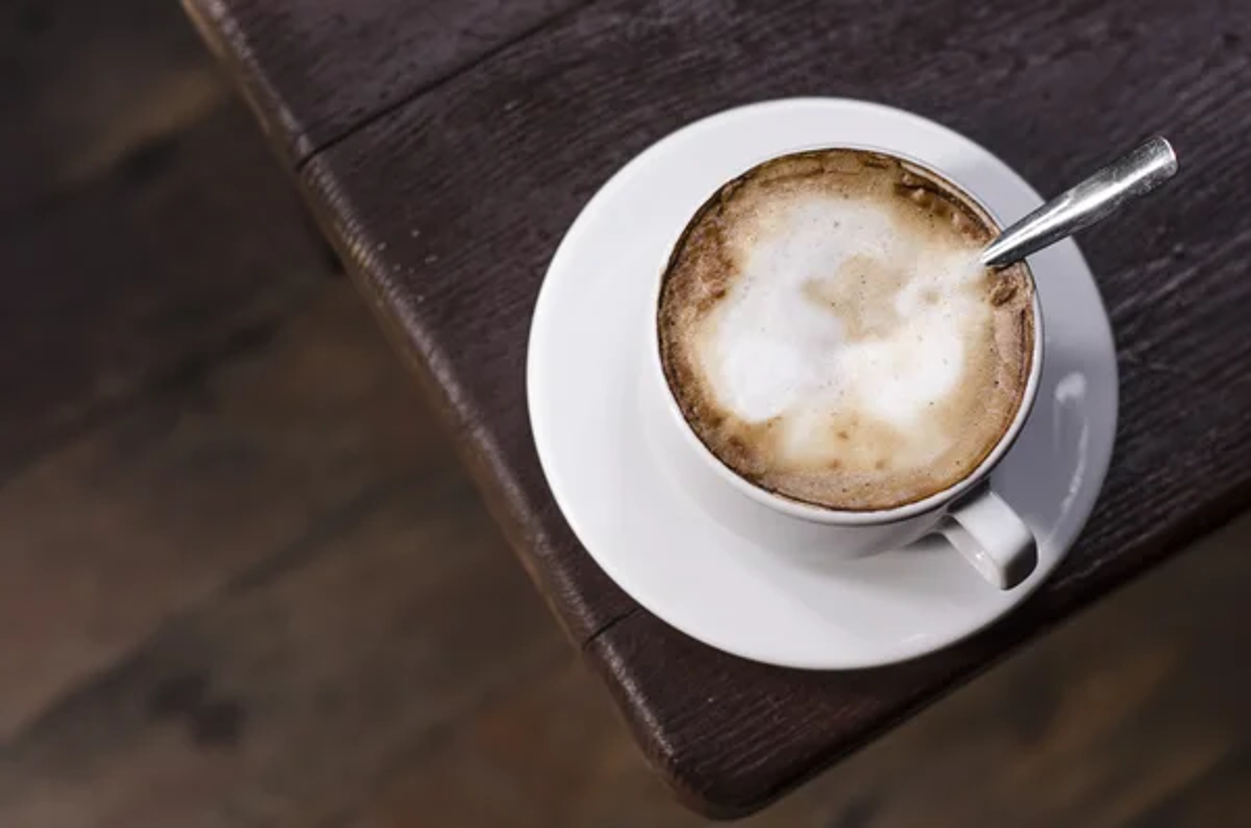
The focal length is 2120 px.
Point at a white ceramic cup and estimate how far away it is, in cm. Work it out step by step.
Position in the image: (837, 526)
Endpoints: (645, 418), (1033, 534)
Size in the image = √((1033 − 645)² + (534 − 418)²) = 405 px
True size ≈ 9.5 cm
Distance from the camera = focal length × true size / size in the image = 2120 × 9.5 / 405 = 49.7 cm
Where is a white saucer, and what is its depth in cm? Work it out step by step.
Position in the image: (687, 532)
Endpoints: (545, 290), (1066, 549)
Size in the image = √((1066 − 545)² + (549 − 290)²) = 582 px
True size ≈ 14.9 cm
Distance from the camera = focal length × true size / size in the image = 2120 × 14.9 / 582 = 54.3 cm
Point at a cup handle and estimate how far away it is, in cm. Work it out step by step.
Position in the image: (991, 539)
Endpoints: (962, 503), (1026, 576)
Size in the image = √((1026 − 962)² + (576 − 503)²) = 97 px
True size ≈ 2.3 cm
Distance from the camera = focal length × true size / size in the image = 2120 × 2.3 / 97 = 50.3 cm
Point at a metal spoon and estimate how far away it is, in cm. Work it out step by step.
Position in the image: (1085, 203)
Endpoints: (983, 263), (1172, 151)
Size in the image = √((1172 − 983)² + (263 − 151)²) = 220 px
True size ≈ 5.2 cm
Distance from the camera = focal length × true size / size in the image = 2120 × 5.2 / 220 = 50.1 cm
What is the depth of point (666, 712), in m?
0.556
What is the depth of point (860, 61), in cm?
59.2
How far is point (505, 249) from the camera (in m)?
0.579
